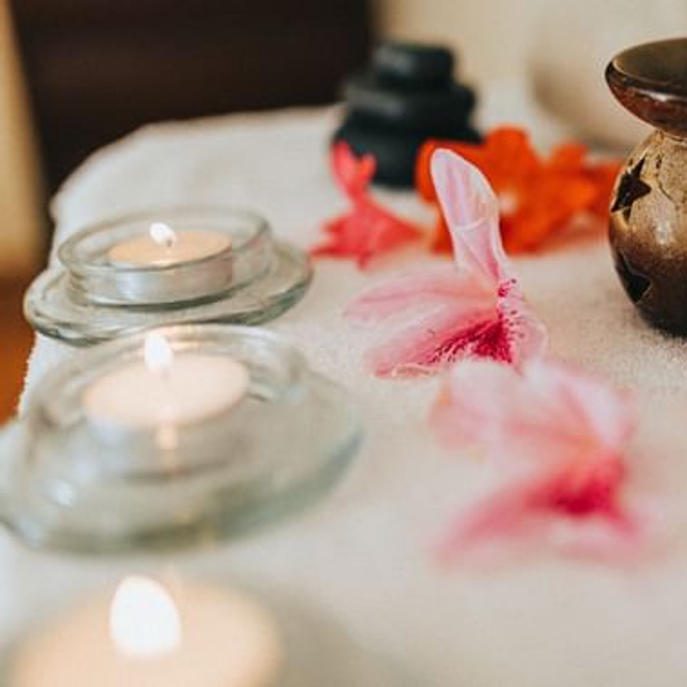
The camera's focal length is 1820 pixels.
[request] Please work out how wide the pink flower at <457, 292> is. No need to be exact. Reply in plain English.
[reply] Side to side, the width of the pink flower at <457, 292> is about 6 cm.
[request] Can you estimate how long the clear glass votive holder at <160, 280> is? No need to be exact. Reply in plain English.
[reply] The overall length of the clear glass votive holder at <160, 280> works out to 9 cm.
[request] Compute the real length of the tealight candle at <165, 388>. No need to be exact. Reply in plain English.
[reply] The maximum extent of the tealight candle at <165, 388> is roughly 4 cm.
[request] the tealight candle at <165, 388> vs the clear glass votive holder at <160, 280>, which is further away
Reply in plain English.
[reply] Of the tealight candle at <165, 388> and the clear glass votive holder at <160, 280>, the one sitting further away is the clear glass votive holder.
[request] Which sits further from the lens, the orange flower at <528, 185> or the pink flower at <457, 292>? Reply in plain English.
[reply] Between the pink flower at <457, 292> and the orange flower at <528, 185>, the more distant from the lens is the orange flower.
[request] Before I go further, how long is the orange flower at <528, 185>? No need to be exact. Reply in plain English.
[reply] Judging from the image, the orange flower at <528, 185> is about 7 cm long.
